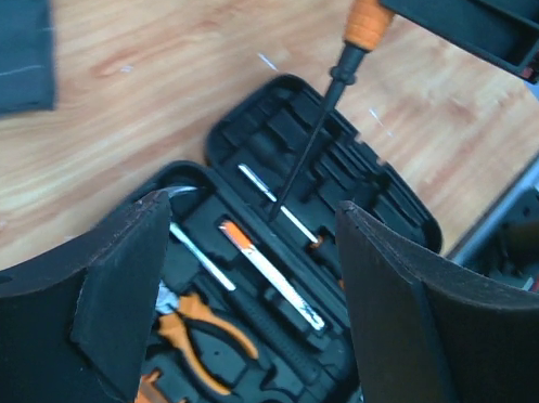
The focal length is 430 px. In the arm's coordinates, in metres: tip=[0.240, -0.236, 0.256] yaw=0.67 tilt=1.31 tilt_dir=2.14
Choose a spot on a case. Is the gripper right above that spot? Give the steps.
Case: pixel (305, 367)
Going straight down, the gripper lands at: (155, 282)
Offset right in the image ~ 0.132 m
Offset up in the image ~ -0.065 m
Image right, in the arm's axes = (cos(yaw), sin(yaw)) = (cos(0.67), sin(0.67)) = (0.784, 0.621)
Image up, in the arm's axes = (-sin(yaw), cos(yaw)) = (-0.621, 0.784)
Move = offset right * image right + offset up * image up = 0.132 * (0.784, 0.621) + (-0.065) * (-0.621, 0.784) = (0.144, 0.031) m
New position = tip + move = (0.240, -0.236) + (0.144, 0.031) = (0.384, -0.205) m
Length of the move = sqrt(0.144**2 + 0.031**2) = 0.147 m
Lined up (within 0.02 m)? 0.147 >= 0.02, so no
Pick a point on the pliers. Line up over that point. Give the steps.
Pliers: pixel (175, 308)
Going straight down, the gripper lands at: (155, 282)
Offset right in the image ~ 0.015 m
Offset up in the image ~ -0.022 m
Image right, in the arm's axes = (cos(yaw), sin(yaw)) = (cos(0.67), sin(0.67)) = (0.784, 0.621)
Image up, in the arm's axes = (-sin(yaw), cos(yaw)) = (-0.621, 0.784)
Move = offset right * image right + offset up * image up = 0.015 * (0.784, 0.621) + (-0.022) * (-0.621, 0.784) = (0.025, -0.008) m
New position = tip + move = (0.240, -0.236) + (0.025, -0.008) = (0.265, -0.244) m
Length of the move = sqrt(0.025**2 + (-0.008)**2) = 0.026 m
Lined up to begin with (within 0.02 m)? 0.026 >= 0.02, so no
